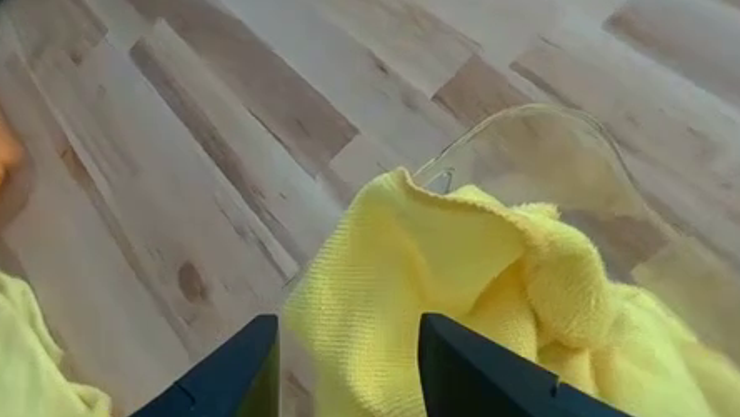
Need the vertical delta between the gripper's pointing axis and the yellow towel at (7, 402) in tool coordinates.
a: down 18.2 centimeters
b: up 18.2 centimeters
a
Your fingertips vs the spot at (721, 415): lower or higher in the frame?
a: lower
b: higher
b
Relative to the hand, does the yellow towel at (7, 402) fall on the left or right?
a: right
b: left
b
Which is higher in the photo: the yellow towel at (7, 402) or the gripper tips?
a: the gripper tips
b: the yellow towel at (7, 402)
a
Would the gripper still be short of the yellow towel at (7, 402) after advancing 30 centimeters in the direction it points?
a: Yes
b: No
b
